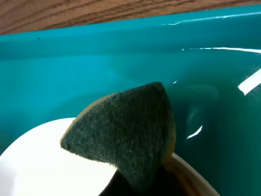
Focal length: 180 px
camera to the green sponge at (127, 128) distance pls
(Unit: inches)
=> The camera is separated from the green sponge at (127, 128) by 3.0 in.
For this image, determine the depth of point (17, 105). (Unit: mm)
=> Looking through the camera, point (17, 105) is about 153 mm away.
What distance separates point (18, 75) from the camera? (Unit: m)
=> From the viewpoint of this photo, point (18, 75) is 0.155 m away.
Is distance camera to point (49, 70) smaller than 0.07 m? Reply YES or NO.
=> NO
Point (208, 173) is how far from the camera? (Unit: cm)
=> The estimated depth of point (208, 173) from the camera is 9.0 cm.
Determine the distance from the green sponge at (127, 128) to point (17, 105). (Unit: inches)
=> A string stretched from the green sponge at (127, 128) to point (17, 105) would measure 4.7 in.
